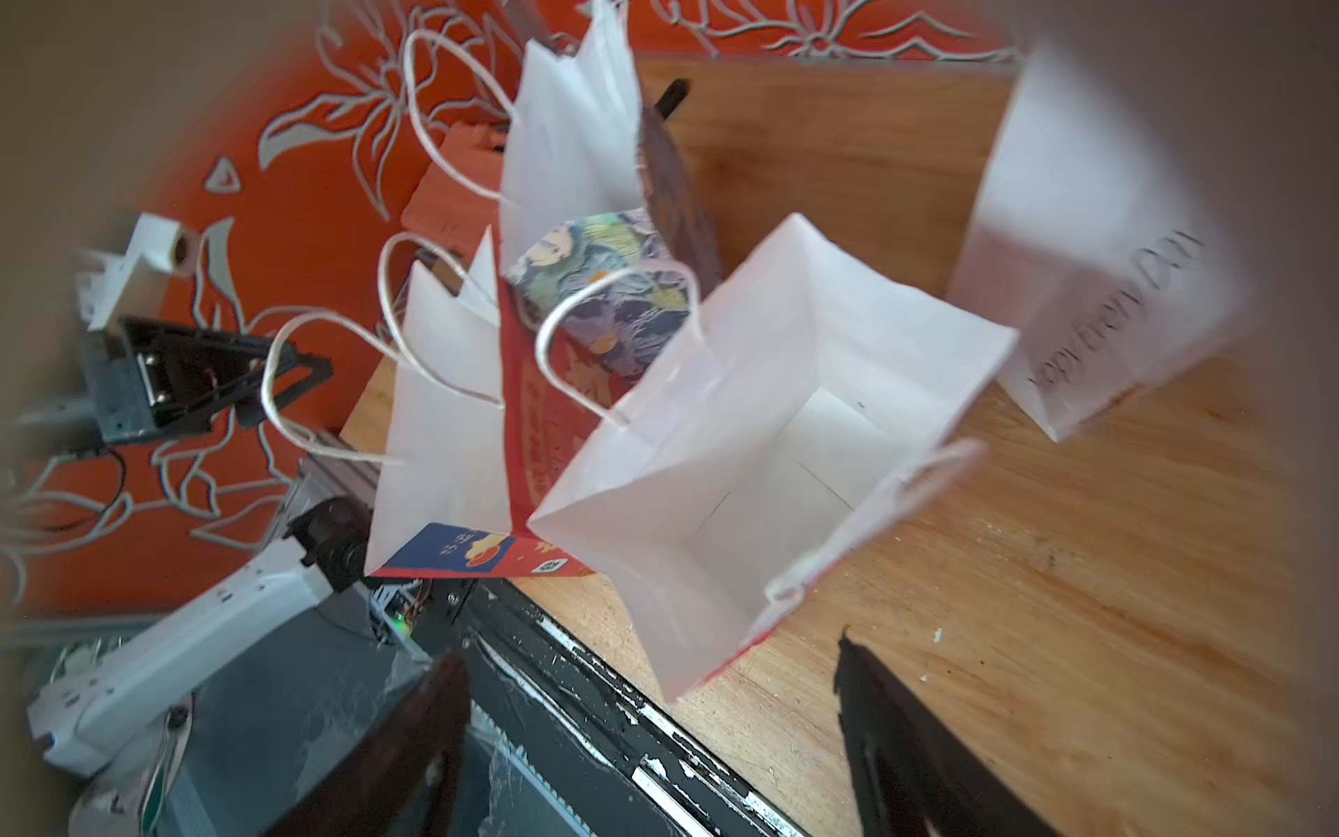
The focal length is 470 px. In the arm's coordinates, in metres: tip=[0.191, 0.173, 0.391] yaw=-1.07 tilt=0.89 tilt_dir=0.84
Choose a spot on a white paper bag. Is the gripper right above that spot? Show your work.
White paper bag: at (718, 538)
Where the gripper would land: (815, 617)
Offset right in the picture ≈ -0.087 m
Offset up in the picture ≈ 0.067 m
Picture right, in the arm's axes = (cos(yaw), sin(yaw)) = (cos(-1.07), sin(-1.07)) = (0.480, -0.877)
Picture up, in the arm's axes = (-sin(yaw), cos(yaw)) = (0.877, 0.480)
Move = offset right × picture right + offset up × picture up = -0.087 × (0.480, -0.877) + 0.067 × (0.877, 0.480) = (0.017, 0.108) m
Target = tip + move = (0.191, 0.173) + (0.017, 0.108) = (0.208, 0.281) m
Length of the move = √(0.017² + 0.108²) = 0.109 m
Lined up (within 0.02 m)? 0.109 ≥ 0.02, so no
